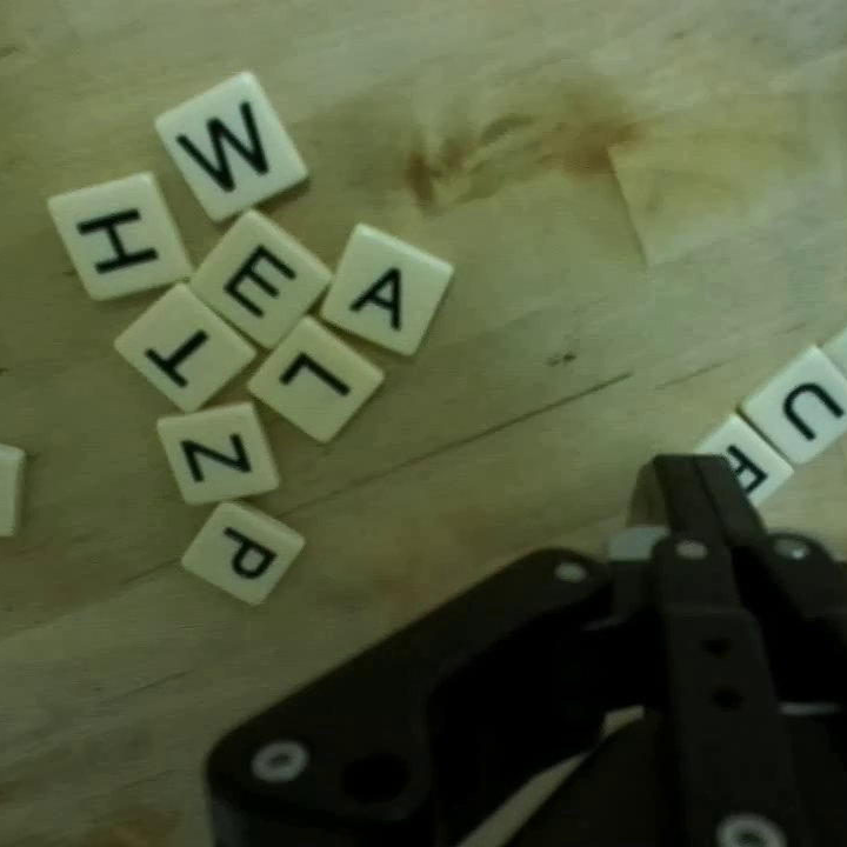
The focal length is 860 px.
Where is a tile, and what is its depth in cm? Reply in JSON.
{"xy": [233, 151], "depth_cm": 14.4}
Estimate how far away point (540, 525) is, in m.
0.18
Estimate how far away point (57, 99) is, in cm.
14.4
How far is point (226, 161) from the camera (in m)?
0.14
